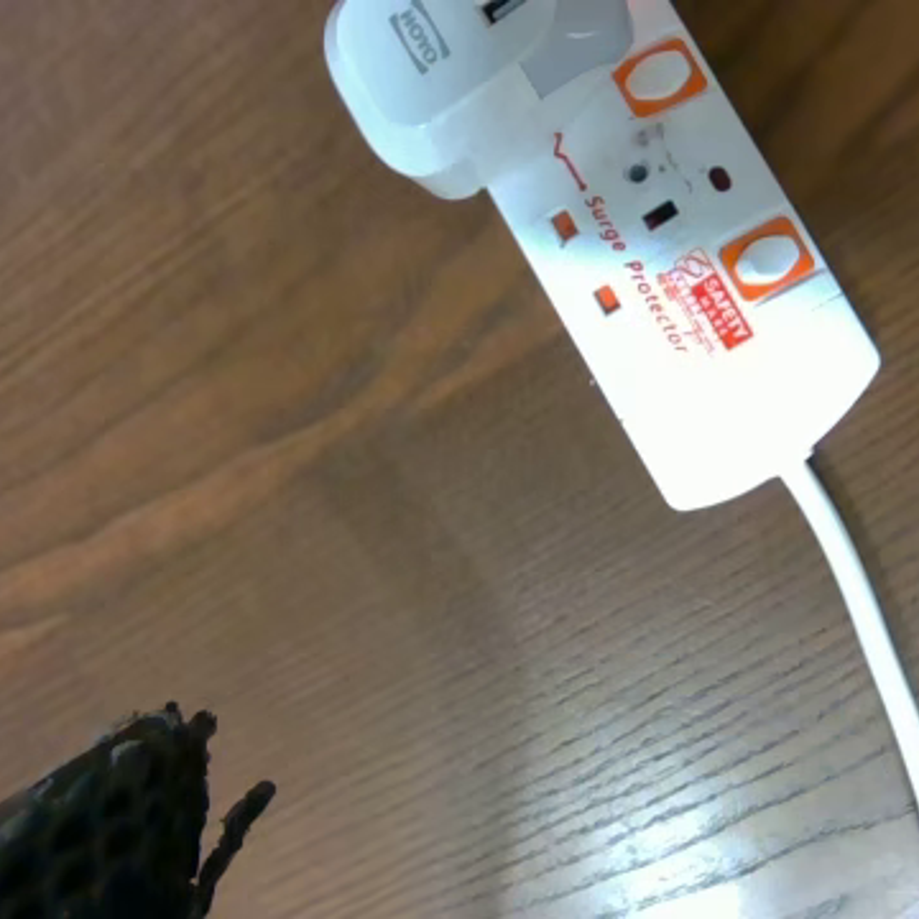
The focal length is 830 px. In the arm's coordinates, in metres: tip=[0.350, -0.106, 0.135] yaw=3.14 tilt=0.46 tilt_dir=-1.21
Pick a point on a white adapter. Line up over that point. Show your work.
White adapter: pixel (539, 100)
Going straight down, the gripper lands at: (678, 579)
Offset right in the picture ~ -0.027 m
Offset up in the picture ~ 0.115 m
Picture right, in the arm's axes = (cos(yaw), sin(yaw)) = (cos(3.14), sin(3.14)) = (-1.000, 0.002)
Picture up, in the arm's axes = (-sin(yaw), cos(yaw)) = (-0.002, -1.000)
Move = offset right * picture right + offset up * picture up = -0.027 * (-1.000, 0.002) + 0.115 * (-0.002, -1.000) = (0.027, -0.115) m
Target = tip + move = (0.350, -0.106) + (0.027, -0.115) = (0.377, -0.221) m
Length of the move = sqrt(0.027**2 + (-0.115)**2) = 0.118 m
Lined up to begin with (within 0.02 m)? 0.118 >= 0.02, so no
